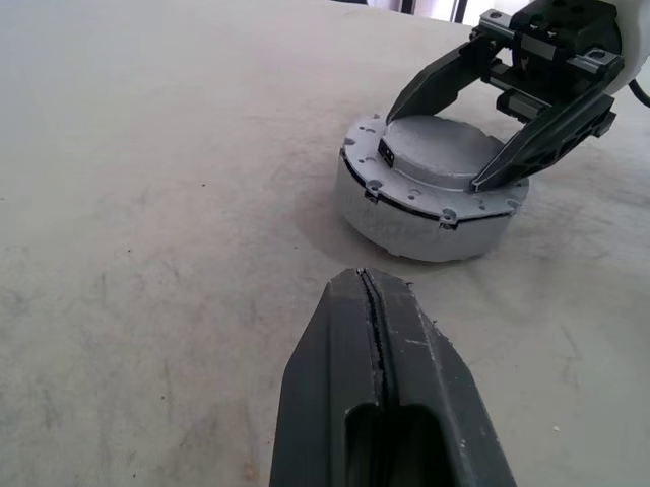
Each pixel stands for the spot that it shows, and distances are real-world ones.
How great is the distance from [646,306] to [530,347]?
6.8cm

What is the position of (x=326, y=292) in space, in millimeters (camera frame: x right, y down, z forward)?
(0, 10, 82)

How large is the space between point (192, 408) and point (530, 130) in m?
0.180

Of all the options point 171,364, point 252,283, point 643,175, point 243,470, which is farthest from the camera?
point 643,175

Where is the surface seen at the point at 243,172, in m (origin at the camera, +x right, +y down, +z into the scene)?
(-0.050, -0.045, 0.247)

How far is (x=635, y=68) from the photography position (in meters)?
0.190

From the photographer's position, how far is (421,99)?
8.65 inches

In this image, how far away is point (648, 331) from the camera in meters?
0.169

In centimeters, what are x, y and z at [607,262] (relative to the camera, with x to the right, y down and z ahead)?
(14.6, 0.9, 20.4)

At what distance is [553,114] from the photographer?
0.178m

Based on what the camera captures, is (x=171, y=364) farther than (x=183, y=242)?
No

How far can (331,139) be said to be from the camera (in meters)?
0.282

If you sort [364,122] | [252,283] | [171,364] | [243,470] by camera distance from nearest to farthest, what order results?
[243,470]
[171,364]
[252,283]
[364,122]

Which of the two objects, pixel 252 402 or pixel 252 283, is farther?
pixel 252 283

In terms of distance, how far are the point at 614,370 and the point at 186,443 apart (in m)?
0.160

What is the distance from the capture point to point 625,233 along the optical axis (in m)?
0.222

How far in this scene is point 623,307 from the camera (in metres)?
0.180

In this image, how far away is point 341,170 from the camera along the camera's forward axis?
200 mm

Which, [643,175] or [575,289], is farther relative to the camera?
[643,175]

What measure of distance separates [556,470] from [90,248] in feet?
0.689

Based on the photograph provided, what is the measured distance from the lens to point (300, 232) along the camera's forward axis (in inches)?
8.19

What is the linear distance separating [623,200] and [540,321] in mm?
133

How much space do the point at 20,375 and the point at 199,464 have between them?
76 mm
